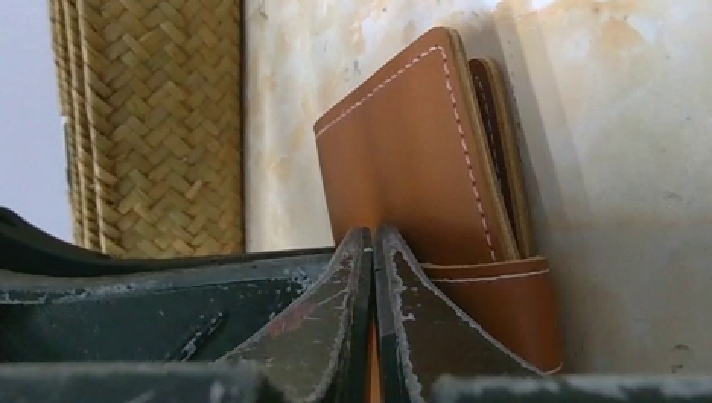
1. Which is farther away in this picture, the surface at (123, 330) or the surface at (699, 181)? Format: JSON
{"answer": "surface at (123, 330)"}
2. I'm trying to figure out if the surface at (251, 353) or the surface at (47, 301) is closer to the camera. Which? Format: JSON
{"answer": "surface at (251, 353)"}
3. does the surface at (250, 216) sit further than 0.4 m away from the lens
Format: JSON
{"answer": false}
4. Need depth of the surface at (183, 136) from the camera. Measure in meters. A rough figure will do. Format: JSON
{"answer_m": 0.27}
5. Compute the norm of the vector from the surface at (183, 136) to the surface at (251, 353). Measure in meters. A rough figure will do. Format: JSON
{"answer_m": 0.21}
6. Find out if the surface at (219, 57) is farther than 0.2 m from the camera
Format: JSON
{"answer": true}
